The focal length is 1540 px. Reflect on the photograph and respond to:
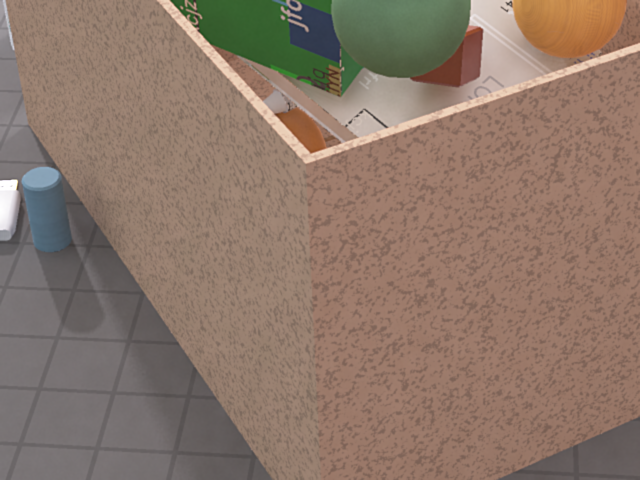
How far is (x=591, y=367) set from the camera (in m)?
0.718

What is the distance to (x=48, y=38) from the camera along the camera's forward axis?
85.5cm

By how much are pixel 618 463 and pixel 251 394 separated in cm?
17.9

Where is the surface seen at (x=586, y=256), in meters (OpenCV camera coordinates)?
(0.116, 0.007, 0.670)

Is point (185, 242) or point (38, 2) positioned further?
point (38, 2)

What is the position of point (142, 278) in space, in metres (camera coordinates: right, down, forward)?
(-0.097, 0.021, 0.839)

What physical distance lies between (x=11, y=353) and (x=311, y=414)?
22.7cm

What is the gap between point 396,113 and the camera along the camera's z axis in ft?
2.685

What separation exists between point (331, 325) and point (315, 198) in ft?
0.216

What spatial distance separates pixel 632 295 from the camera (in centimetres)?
70.2

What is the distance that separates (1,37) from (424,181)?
0.545 metres

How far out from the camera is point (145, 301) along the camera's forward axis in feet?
2.756

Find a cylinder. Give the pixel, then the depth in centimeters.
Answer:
(47, 209), 85.5 centimeters

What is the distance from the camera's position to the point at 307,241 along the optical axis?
0.586 m

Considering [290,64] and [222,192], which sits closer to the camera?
[222,192]

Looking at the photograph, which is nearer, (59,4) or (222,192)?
(222,192)

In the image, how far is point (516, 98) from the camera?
0.595 metres

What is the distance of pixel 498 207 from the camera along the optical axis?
2.049ft
